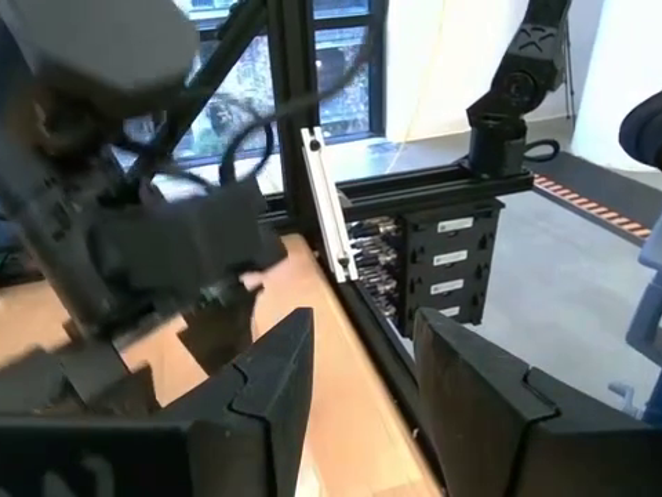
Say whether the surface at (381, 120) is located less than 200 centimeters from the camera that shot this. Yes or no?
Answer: No.
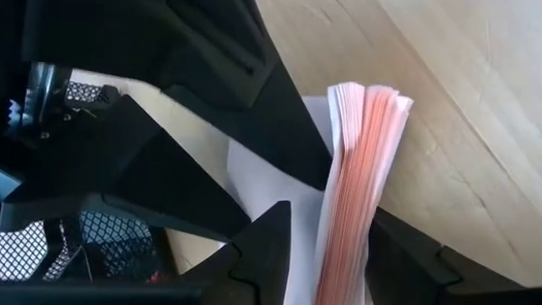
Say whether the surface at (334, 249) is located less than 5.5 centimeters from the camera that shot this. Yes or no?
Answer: No.
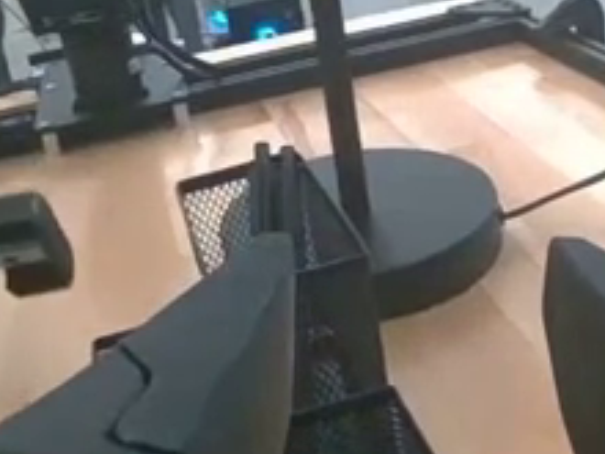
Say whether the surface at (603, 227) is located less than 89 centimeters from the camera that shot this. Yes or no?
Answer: Yes.
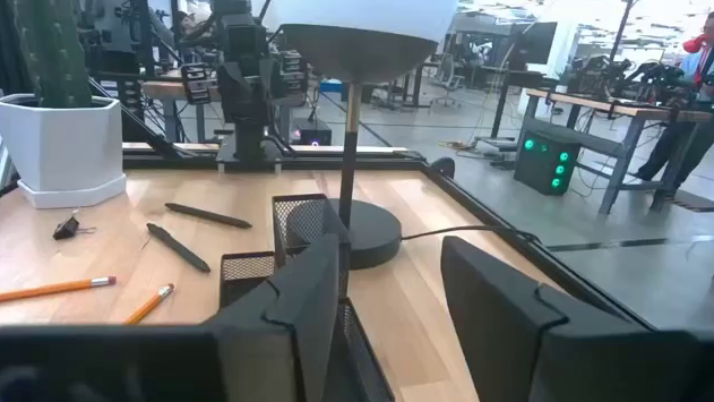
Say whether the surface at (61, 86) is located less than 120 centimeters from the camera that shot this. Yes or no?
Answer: Yes.
